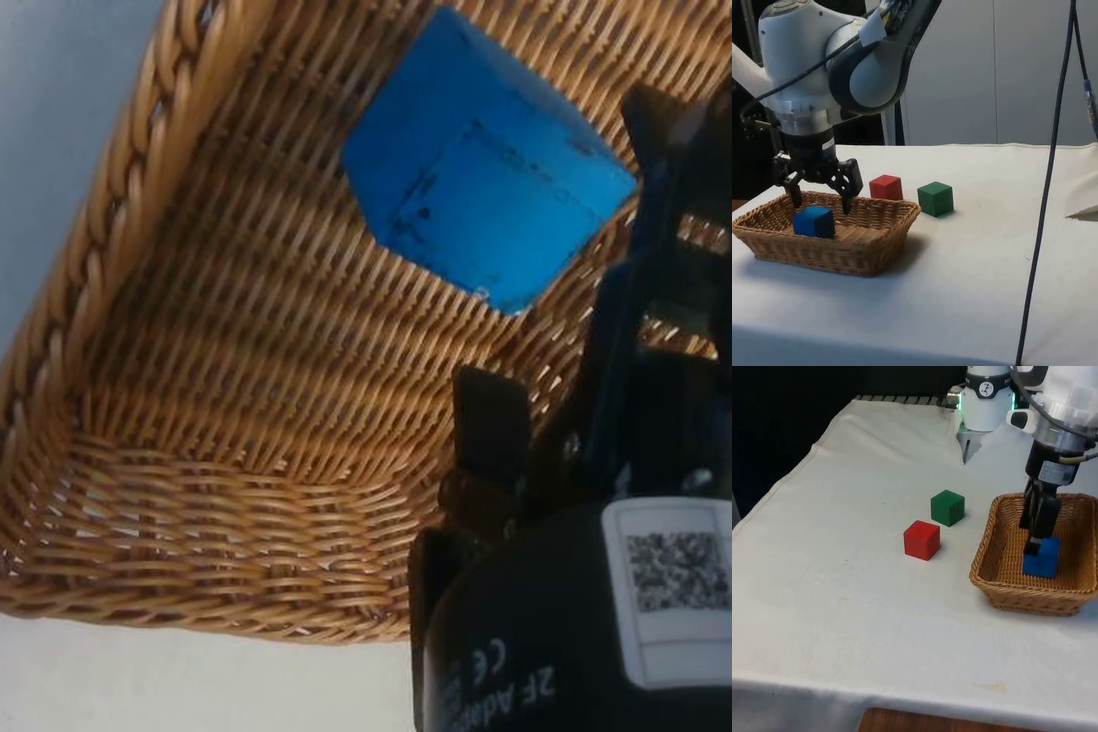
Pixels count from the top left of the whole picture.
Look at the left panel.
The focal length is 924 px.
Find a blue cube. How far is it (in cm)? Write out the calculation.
Pixel: (484, 185)
Opposite edges: (376, 95), (577, 252)
Size in the image = √((577 - 376)² + (252 - 95)²) = 255 px
Actual size ≈ 6.8 cm
Depth = focal length × actual size / size in the image = 924 × 6.8 / 255 = 24.6 cm
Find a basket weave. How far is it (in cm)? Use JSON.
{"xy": [195, 398], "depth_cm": 31.0}
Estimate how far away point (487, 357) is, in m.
0.336
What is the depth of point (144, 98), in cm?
19.7
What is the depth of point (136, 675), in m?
0.418
